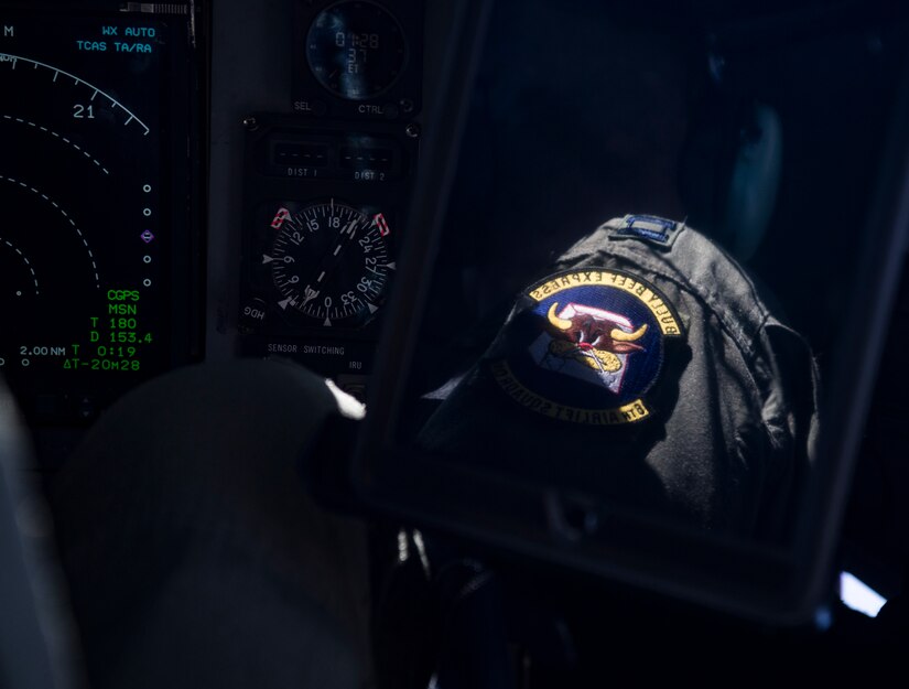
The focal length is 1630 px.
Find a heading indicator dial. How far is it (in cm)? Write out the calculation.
Location: (329, 262)
Opposite edges: (280, 204), (374, 313)
Size in pixels = sqrt((374 - 280)**2 + (313 - 204)**2) = 144 px
True size ~ 7.3 cm
Distance = focal length * true size / size in pixels = 1630 * 7.3 / 144 = 82.6 cm
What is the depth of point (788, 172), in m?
0.727
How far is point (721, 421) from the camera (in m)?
0.600
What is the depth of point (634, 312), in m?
0.603
